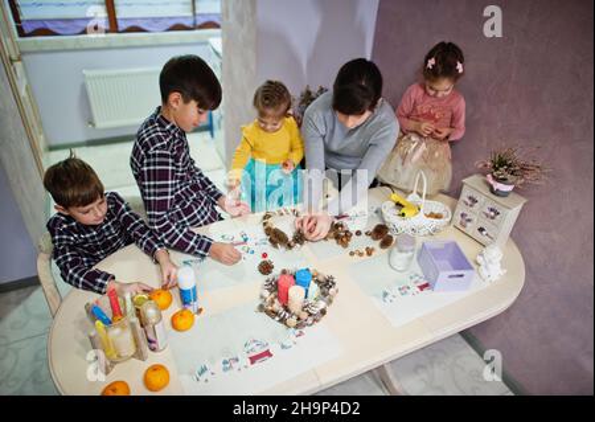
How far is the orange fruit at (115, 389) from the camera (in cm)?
103.3
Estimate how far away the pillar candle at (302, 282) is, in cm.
127.3
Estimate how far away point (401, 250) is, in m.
1.440
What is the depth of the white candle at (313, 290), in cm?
129.9
